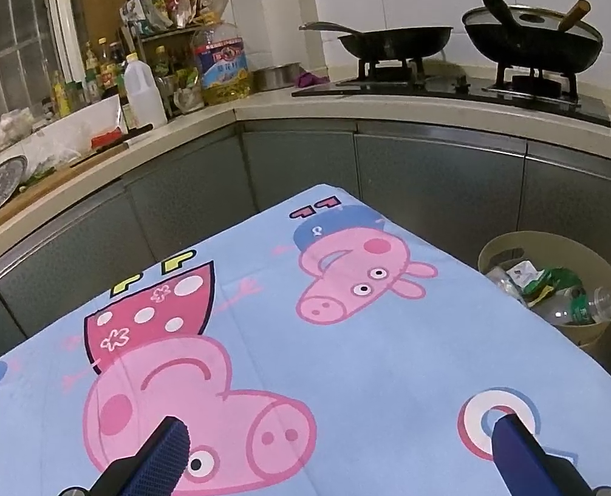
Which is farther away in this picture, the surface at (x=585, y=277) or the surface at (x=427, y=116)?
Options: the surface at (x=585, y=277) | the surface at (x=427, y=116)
the surface at (x=427, y=116)
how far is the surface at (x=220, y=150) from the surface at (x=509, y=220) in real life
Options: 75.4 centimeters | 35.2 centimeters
75.4 centimeters
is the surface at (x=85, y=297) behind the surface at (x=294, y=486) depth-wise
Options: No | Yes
Yes
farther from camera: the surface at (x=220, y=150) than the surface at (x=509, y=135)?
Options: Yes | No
Yes
